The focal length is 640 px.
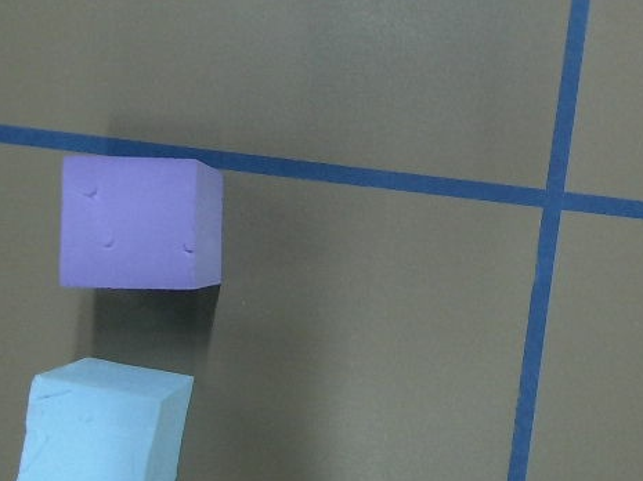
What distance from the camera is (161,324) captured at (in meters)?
0.353

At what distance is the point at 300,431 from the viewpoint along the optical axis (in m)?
0.349

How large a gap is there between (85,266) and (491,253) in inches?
8.14

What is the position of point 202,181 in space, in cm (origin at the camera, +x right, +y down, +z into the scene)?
(-5.6, -2.8, 30.7)

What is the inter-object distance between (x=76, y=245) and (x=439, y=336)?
190mm

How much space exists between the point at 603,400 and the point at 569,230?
9.6 centimetres

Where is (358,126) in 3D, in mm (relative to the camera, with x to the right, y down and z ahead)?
(21, -62, 350)

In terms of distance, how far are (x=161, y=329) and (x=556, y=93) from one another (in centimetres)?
25.2

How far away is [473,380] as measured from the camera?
1.133 ft

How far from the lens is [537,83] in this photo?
0.346m

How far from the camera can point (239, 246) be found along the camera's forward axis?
1.155ft

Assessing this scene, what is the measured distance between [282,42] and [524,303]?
0.195m

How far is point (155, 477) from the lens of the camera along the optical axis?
307 mm

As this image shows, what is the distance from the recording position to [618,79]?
1.130 feet

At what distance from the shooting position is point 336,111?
35.1 cm

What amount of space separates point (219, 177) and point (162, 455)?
14.3cm

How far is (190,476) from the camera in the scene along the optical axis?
351 mm

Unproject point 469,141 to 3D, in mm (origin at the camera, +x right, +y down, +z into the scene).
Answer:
(81, -54, 347)
